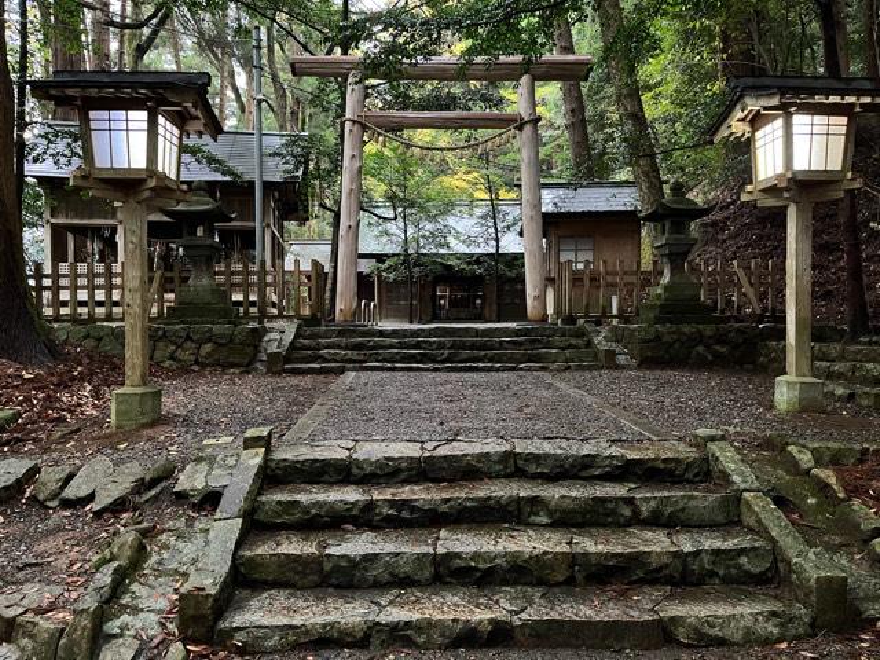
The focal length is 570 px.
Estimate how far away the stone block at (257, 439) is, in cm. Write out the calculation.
Edge pixels: (242, 438), (272, 438)
Actual size ≈ 19.1 cm
Apparent size = 272 - 242 = 30 px
Distance = focal length · actual size / apparent size = 570 · 19.1 / 30 = 362.9 cm
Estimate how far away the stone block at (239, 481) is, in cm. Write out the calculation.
Edge pixels: (258, 448), (229, 520)
Actual size ≈ 42.9 cm
Apparent size = √((258 - 229)² + (520 - 448)²) = 78 px
Distance = focal length · actual size / apparent size = 570 · 42.9 / 78 = 313.5 cm
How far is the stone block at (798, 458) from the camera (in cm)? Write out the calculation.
Edge pixels: (782, 460), (815, 460)
Actual size ≈ 20.2 cm
Apparent size = 815 - 782 = 33 px
Distance = focal length · actual size / apparent size = 570 · 20.2 / 33 = 348.9 cm
